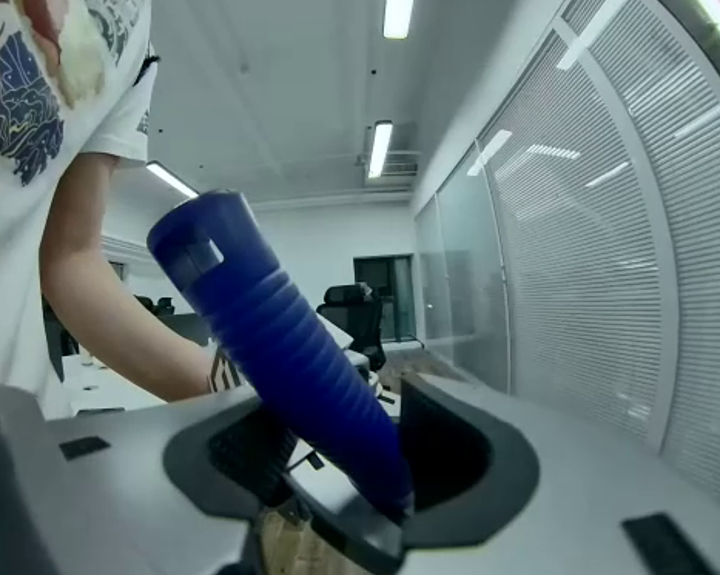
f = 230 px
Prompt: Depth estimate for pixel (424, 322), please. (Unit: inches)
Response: 168.8

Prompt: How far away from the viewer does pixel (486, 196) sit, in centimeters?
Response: 200.0

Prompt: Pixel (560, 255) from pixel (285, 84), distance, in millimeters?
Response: 3279

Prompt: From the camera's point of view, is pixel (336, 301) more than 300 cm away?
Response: no

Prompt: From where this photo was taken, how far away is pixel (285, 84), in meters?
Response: 2.148

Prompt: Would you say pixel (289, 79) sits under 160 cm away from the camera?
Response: no

